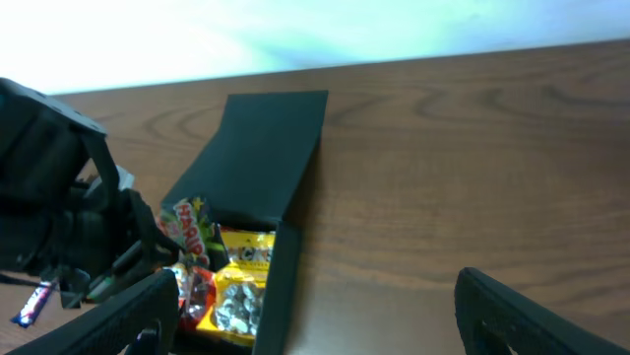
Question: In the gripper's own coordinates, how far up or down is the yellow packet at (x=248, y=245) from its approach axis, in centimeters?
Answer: Down: 19.7cm.

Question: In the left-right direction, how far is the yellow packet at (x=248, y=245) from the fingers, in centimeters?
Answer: Left: 8.9cm.

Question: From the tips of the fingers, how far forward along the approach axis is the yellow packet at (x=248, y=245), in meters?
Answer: 0.287m.

